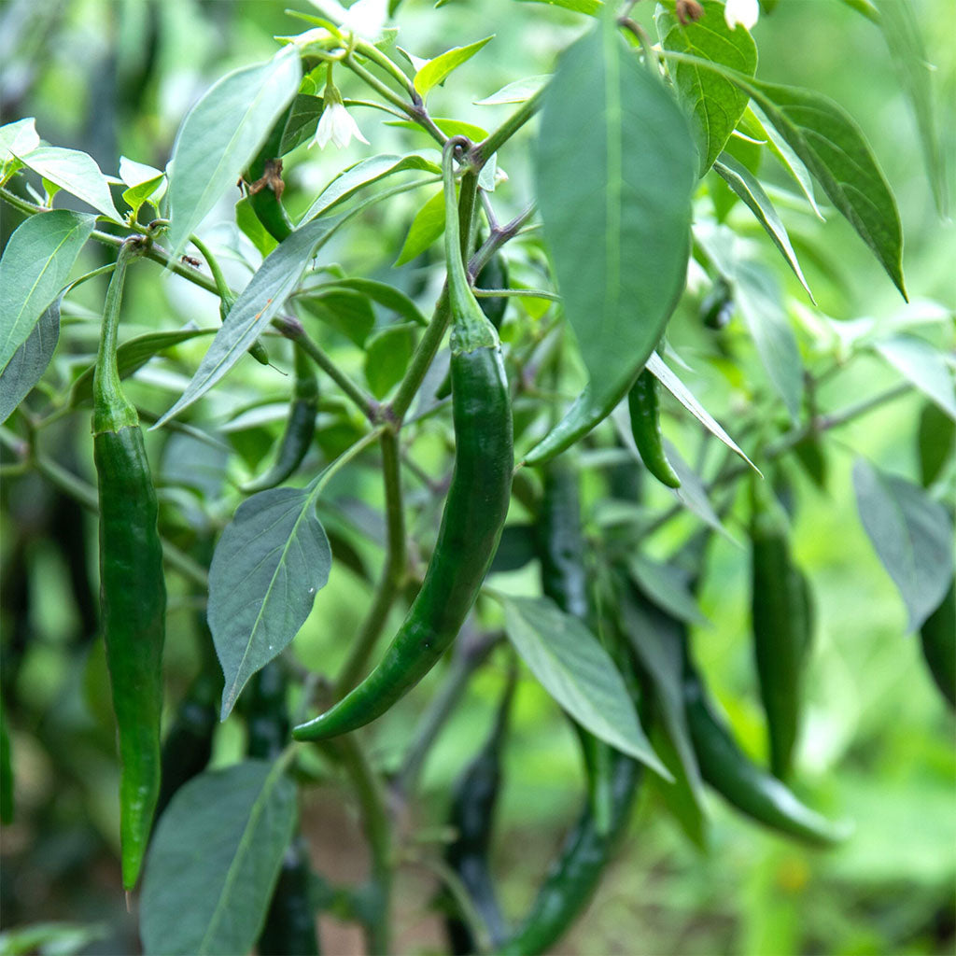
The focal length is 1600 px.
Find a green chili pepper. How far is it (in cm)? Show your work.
Pixel: (131, 584)
Opposite edges: (126, 240), (131, 885)
Apparent span = sqrt((131 - 126)**2 + (885 - 240)**2) = 645 px
Real span ~ 15.3 cm
Depth = focal length * real span / apparent span = 1600 * 15.3 / 645 = 38.0 cm
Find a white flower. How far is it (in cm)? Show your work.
Pixel: (336, 127)
Opposite edges: (309, 144), (355, 121)
Apparent span = sqrt((355 - 309)**2 + (144 - 121)**2) = 51 px
Real span ~ 1.2 cm
Depth = focal length * real span / apparent span = 1600 * 1.2 / 51 = 37.6 cm
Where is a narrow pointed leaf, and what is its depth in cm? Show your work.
Pixel: (264, 582)
Opposite edges: (222, 717), (294, 487)
Apparent span = sqrt((294 - 222)**2 + (717 - 487)**2) = 241 px
Real span ~ 5.6 cm
Depth = focal length * real span / apparent span = 1600 * 5.6 / 241 = 37.2 cm
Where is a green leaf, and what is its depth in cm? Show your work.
Pixel: (612, 204)
Opposite edges: (598, 420), (604, 18)
Apparent span = sqrt((604 - 598)**2 + (420 - 18)**2) = 402 px
Real span ~ 7.3 cm
Depth = focal length * real span / apparent span = 1600 * 7.3 / 402 = 29.1 cm
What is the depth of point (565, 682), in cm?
44.1
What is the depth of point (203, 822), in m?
0.481
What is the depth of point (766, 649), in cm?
54.6
